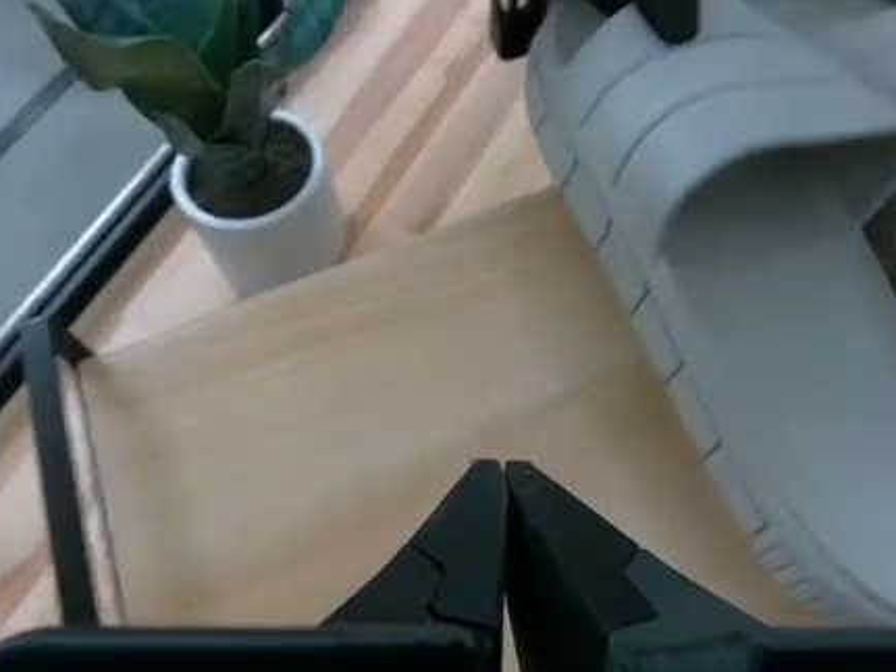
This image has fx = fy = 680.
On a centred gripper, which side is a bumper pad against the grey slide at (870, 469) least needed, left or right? left
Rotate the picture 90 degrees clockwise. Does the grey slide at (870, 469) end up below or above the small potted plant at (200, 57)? below
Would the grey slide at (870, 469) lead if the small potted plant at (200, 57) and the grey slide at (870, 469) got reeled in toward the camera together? yes
